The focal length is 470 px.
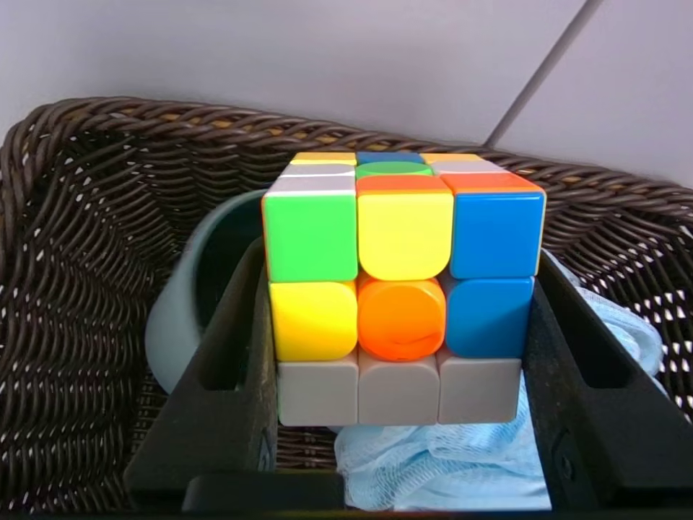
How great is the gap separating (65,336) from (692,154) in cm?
27.2

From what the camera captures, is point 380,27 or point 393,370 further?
point 380,27

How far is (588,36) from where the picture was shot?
5.67 inches

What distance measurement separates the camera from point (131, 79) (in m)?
0.18

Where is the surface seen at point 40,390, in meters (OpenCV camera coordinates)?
(-0.120, 0.051, 0.181)

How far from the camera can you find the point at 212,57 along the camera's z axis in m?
0.17

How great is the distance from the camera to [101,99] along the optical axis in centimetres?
18.1

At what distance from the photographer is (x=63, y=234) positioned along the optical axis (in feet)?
0.62

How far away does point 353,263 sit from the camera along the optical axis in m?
0.09

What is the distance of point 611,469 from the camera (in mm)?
62

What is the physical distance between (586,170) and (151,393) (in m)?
0.23

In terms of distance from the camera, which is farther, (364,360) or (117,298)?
(117,298)

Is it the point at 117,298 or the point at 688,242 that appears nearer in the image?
the point at 688,242

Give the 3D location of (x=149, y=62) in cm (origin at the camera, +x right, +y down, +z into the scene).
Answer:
(-7.3, -7.4, 17.3)

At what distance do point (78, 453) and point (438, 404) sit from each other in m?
0.17

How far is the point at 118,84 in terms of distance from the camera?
185 millimetres

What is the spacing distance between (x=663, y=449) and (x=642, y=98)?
14.6 cm

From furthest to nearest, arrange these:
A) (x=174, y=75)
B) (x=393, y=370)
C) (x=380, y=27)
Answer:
(x=174, y=75) → (x=380, y=27) → (x=393, y=370)

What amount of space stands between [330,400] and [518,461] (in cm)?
9.9

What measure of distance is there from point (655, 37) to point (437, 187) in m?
0.11

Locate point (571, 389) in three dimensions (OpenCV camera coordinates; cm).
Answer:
(3.7, 2.1, 7.6)

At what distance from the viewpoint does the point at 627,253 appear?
0.22m

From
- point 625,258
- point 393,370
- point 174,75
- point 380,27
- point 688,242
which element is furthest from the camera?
point 625,258
